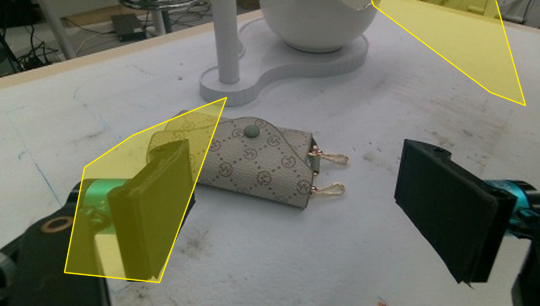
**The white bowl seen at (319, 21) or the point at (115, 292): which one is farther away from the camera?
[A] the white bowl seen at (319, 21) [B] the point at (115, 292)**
A

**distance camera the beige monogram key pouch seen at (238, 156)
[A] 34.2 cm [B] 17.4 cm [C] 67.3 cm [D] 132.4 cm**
B

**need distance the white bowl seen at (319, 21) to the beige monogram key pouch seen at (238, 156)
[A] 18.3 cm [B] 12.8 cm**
A

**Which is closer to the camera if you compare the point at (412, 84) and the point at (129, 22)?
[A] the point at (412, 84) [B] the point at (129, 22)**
A

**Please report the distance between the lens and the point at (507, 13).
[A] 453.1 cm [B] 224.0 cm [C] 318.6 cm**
B

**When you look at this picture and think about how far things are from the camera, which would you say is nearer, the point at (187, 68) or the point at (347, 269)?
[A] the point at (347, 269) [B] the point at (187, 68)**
A

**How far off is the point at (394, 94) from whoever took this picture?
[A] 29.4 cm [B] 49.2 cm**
A

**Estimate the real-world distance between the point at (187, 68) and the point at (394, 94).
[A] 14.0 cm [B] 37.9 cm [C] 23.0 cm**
C

